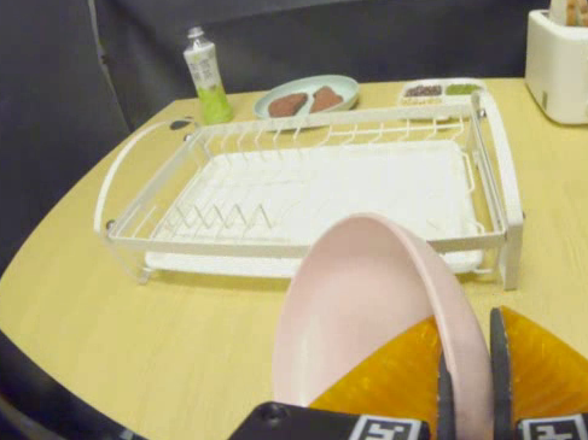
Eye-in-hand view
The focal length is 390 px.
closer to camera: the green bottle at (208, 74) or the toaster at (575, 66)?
toaster
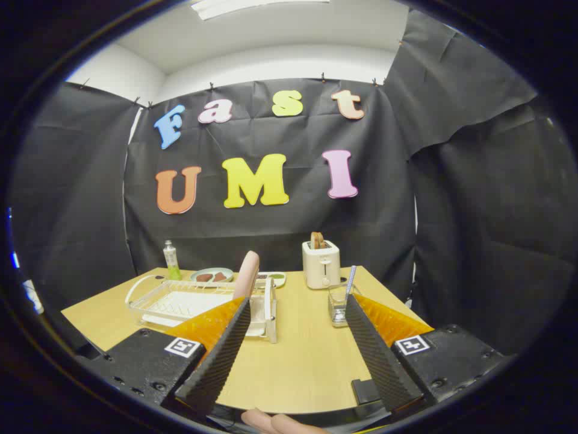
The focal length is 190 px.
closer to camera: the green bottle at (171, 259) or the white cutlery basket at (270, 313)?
white cutlery basket
